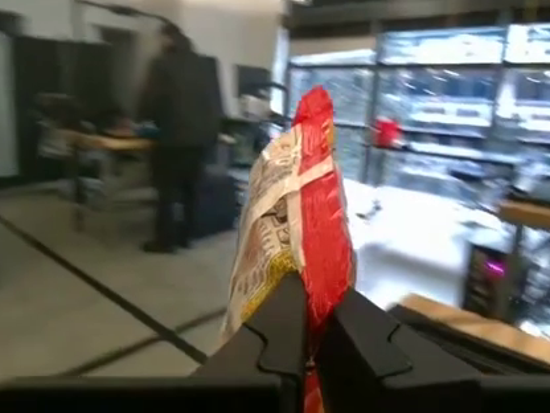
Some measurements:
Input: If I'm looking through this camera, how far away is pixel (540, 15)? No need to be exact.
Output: around 13 feet
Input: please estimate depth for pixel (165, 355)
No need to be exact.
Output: around 7 feet
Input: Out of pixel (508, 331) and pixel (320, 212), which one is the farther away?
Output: pixel (508, 331)
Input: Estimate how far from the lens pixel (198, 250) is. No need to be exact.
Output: around 12 feet
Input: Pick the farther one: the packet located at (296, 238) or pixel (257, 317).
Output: the packet located at (296, 238)
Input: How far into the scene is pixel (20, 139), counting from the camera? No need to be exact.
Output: around 14 feet
